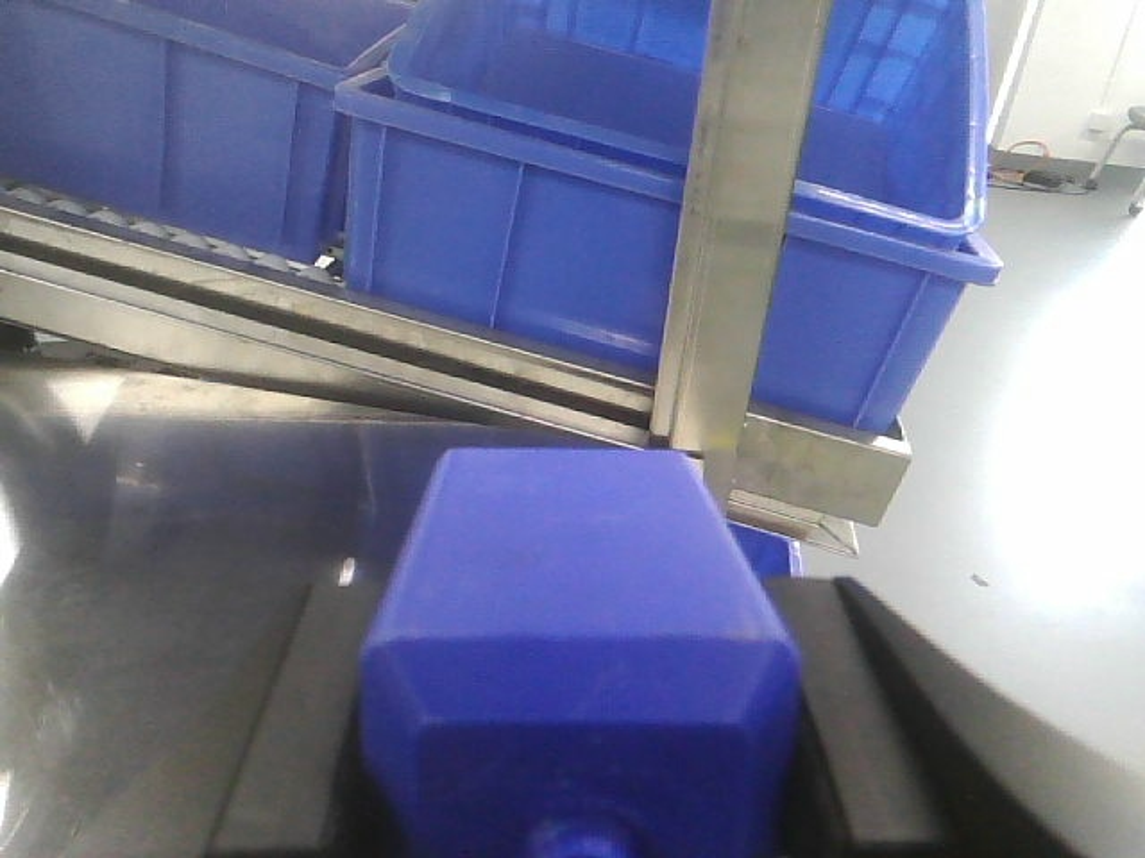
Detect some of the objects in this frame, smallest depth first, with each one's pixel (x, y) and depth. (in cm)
blue plastic bin: [449, 215]; 63.1 cm
blue plastic bin: [217, 118]; 67.5 cm
blue plastic bin: [895, 138]; 80.3 cm

